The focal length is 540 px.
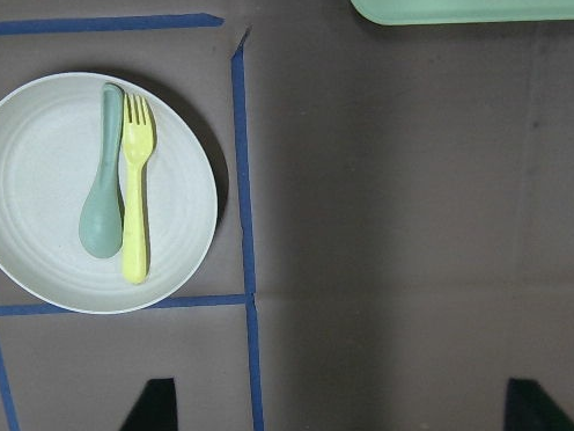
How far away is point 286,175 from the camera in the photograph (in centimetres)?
46.3

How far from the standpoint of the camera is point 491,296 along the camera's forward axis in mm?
499

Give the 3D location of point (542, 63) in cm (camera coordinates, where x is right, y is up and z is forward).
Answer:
(20.6, 12.3, 43.5)

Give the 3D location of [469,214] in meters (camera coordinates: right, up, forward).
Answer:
(0.160, 0.001, 0.475)

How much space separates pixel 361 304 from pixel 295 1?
0.268 metres

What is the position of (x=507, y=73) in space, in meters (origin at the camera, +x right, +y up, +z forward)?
(0.179, 0.115, 0.438)

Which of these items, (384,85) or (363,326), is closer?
(384,85)

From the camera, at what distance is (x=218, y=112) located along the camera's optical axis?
1.466 ft

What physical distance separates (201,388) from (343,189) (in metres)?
0.240

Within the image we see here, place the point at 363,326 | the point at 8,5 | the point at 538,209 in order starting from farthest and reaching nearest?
the point at 363,326 → the point at 538,209 → the point at 8,5

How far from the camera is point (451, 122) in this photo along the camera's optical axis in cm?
44.9

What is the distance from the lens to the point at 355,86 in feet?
1.443

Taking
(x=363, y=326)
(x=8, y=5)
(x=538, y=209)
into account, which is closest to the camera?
(x=8, y=5)

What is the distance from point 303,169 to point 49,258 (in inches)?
9.42

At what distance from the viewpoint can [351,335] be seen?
511mm

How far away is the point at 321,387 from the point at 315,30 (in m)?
0.329

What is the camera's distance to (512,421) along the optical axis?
135 millimetres

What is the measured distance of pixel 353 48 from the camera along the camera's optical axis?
431mm

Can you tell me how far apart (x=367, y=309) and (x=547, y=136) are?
0.713 ft

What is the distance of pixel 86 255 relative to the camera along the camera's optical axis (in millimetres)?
485

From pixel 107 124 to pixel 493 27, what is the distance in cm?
31.7

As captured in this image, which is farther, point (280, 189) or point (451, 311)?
point (451, 311)

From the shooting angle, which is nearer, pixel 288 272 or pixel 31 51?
pixel 31 51
